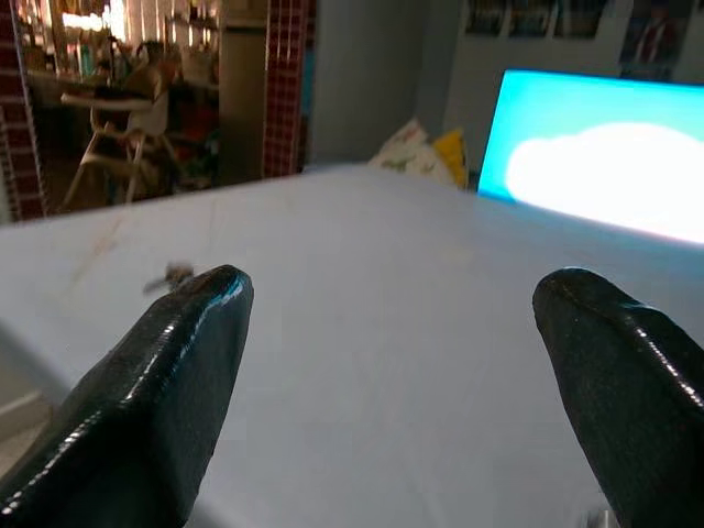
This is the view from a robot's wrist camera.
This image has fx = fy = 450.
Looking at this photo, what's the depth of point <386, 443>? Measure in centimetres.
25.0 centimetres
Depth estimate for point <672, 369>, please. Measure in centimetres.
6.3 centimetres
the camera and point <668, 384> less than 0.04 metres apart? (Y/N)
N
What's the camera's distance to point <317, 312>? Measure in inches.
14.9 inches
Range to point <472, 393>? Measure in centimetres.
29.8 centimetres
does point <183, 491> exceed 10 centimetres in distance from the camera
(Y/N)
N
